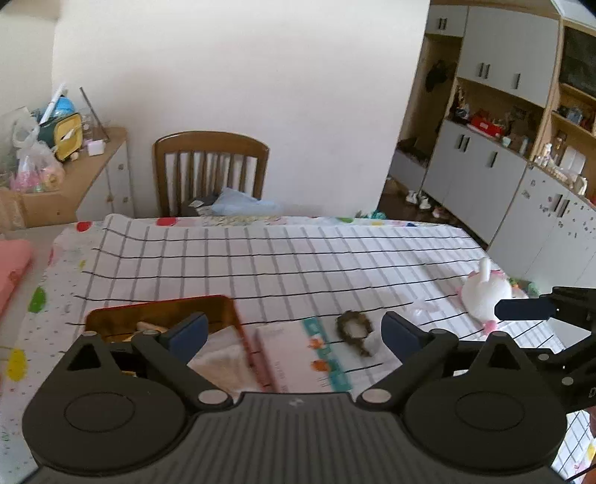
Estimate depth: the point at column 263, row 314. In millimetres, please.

approx. 382 millimetres

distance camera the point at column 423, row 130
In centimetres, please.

approx. 274.8 centimetres

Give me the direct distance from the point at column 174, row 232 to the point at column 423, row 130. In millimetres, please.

approx. 3121 millimetres

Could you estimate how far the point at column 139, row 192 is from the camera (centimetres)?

approx. 106.7 centimetres

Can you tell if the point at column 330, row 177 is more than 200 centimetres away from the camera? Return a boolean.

false

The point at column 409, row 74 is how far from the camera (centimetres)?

approx. 109.6 centimetres

